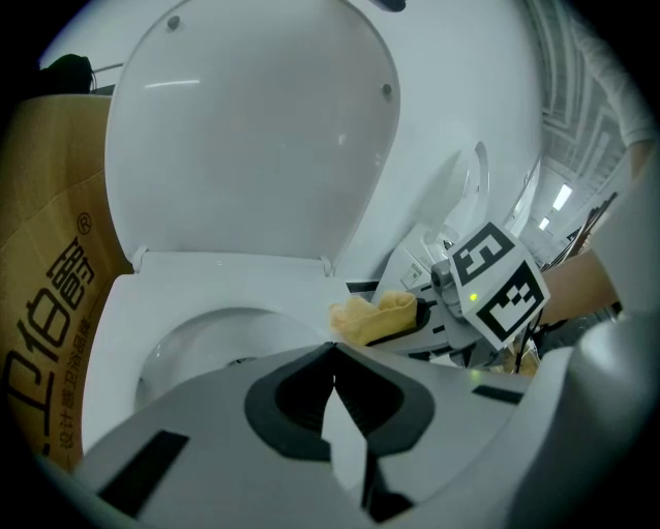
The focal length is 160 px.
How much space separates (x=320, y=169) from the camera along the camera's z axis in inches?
7.00

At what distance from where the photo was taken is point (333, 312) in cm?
21.0

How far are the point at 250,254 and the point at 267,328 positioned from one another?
0.479 feet

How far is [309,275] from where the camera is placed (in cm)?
24.3

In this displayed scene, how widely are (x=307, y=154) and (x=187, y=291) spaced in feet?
0.709

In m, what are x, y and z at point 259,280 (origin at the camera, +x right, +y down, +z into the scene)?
(-0.096, 0.021, 0.200)

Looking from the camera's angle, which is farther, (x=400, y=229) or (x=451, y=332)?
(x=400, y=229)

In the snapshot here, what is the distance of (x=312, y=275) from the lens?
246 millimetres

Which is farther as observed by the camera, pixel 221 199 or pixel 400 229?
pixel 400 229

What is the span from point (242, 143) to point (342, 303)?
0.247 m

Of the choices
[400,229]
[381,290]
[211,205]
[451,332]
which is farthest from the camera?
[381,290]

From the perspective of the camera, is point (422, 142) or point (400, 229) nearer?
point (422, 142)

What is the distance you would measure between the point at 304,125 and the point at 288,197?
0.087 metres

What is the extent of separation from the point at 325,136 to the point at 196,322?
322 mm

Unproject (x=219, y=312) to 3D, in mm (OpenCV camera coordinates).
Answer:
(-143, 62, 173)

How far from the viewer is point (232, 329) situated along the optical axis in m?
0.241

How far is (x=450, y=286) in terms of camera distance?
133 mm

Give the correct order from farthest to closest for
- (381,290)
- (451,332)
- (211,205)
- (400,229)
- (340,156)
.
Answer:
(381,290) → (400,229) → (340,156) → (211,205) → (451,332)

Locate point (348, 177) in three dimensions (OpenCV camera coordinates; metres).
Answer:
(0.025, -0.118, 0.196)

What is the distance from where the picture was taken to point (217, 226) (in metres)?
0.169

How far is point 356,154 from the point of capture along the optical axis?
181 mm

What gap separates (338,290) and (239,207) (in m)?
0.187

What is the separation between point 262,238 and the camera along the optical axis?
205mm
